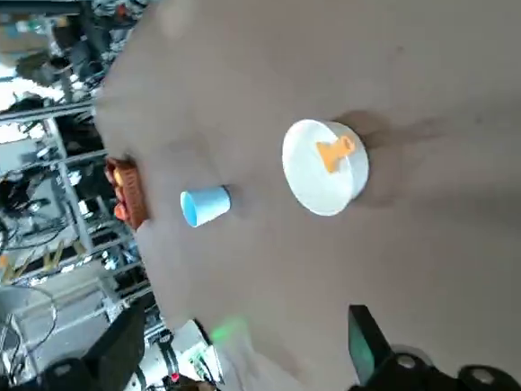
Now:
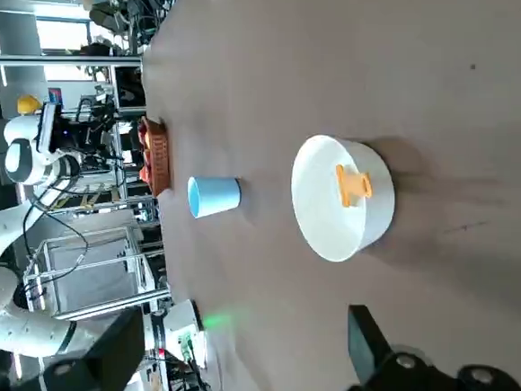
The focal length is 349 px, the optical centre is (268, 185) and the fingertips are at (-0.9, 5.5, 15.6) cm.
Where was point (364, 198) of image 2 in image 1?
[347, 156]
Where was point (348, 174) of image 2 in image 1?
[328, 146]
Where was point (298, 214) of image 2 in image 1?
[294, 188]
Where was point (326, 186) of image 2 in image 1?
[311, 162]
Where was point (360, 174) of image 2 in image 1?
[340, 138]
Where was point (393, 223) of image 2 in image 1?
[371, 175]
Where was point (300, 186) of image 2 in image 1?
[291, 166]
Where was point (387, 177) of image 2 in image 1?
[358, 140]
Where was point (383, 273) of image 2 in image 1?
[371, 216]
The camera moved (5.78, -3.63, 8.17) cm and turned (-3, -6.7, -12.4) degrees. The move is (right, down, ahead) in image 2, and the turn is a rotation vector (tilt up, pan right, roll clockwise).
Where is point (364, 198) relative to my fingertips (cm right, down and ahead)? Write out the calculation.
In image 1: (347, 156)
Lens distortion: small
With the camera's turn undone = (347, 156) rotated by (3, 6.7, 12.4) degrees = (398, 159)
Parallax in y = 159 - 198 = -39 px
Pixels from centre = 159 - 185 = -26 px
Depth = (focal length * move down - pixels from centre * move ahead) / parallax = (349 * (-3.63) - (-26) * 8.17) / (-39) = (-1266.87 - (-212.42)) / (-39) = -1054.45 / (-39) = 27.0 cm
Right of the camera = (x - centre x) * depth / focal length = (364 - 268) * 27.0 / 349 = 7.4 cm
Down from the camera = (y - centre y) * depth / focal length = (198 - 185) * 27.0 / 349 = 1.0 cm
From the fingertips = (right, down, depth) - fingertips = (7.4, 1.0, 27.0) - (-0.9, 5.5, 15.6) = (8.3, -4.5, 11.4) cm
Would closing now pinch that exact spot? no
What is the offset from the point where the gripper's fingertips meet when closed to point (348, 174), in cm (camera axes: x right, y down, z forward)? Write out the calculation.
In image 1: (328, 146)
Lens distortion: small
With the camera's turn undone = (328, 146) rotated by (3, 6.7, 12.4) degrees = (381, 145)
Parallax in x = 381 - 348 = 33 px
Pixels from centre = 381 - 268 = 113 px
Depth = (focal length * move right - pixels from centre * move ahead) / parallax = (349 * 5.78 - 113 * 8.17) / 33 = (2017.22 - 923.21) / 33 = 1094.01 / 33 = 33.2 cm
Right of the camera = (x - centre x) * depth / focal length = (348 - 268) * 33.2 / 349 = 7.6 cm
Down from the camera = (y - centre y) * depth / focal length = (174 - 185) * 33.2 / 349 = -1.0 cm
From the fingertips = (right, down, depth) - fingertips = (7.6, -1.0, 33.2) - (-0.9, 5.5, 15.6) = (8.5, -6.5, 17.6) cm
Would closing now pinch that exact spot? no
